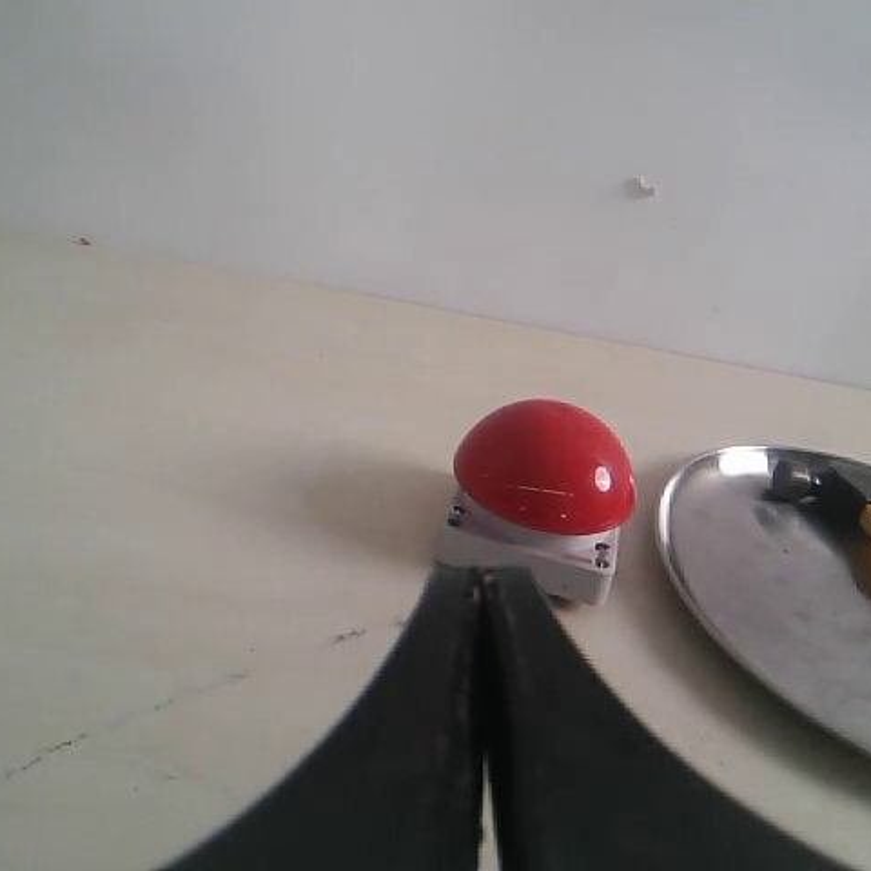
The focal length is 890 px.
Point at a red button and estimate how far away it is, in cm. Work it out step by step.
Location: (539, 463)
Edge pixels: (454, 467), (630, 467)
Apparent size = 630 - 454 = 176 px
Real size ~ 7.5 cm
Depth = focal length * real size / apparent size = 890 * 7.5 / 176 = 37.9 cm
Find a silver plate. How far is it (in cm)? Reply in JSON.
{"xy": [757, 570], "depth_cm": 46.4}
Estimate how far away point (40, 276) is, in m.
0.594
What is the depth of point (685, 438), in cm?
58.9
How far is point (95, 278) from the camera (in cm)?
61.0
